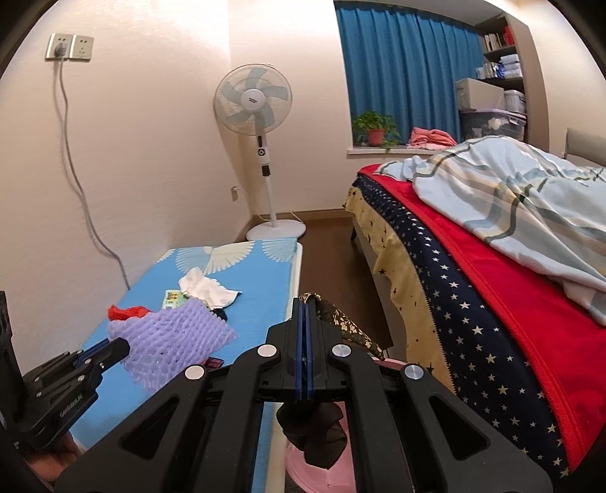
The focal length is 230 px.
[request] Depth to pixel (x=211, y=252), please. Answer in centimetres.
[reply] 66.8 cm
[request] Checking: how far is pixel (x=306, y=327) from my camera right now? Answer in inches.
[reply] 3.9 in
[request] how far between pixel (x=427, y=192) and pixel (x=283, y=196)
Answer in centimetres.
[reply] 125.6 cm
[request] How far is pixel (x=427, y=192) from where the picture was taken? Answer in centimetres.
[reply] 48.7 cm
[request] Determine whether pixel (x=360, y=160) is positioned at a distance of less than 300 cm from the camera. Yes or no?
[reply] Yes
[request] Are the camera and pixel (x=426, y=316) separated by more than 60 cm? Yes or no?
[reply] No
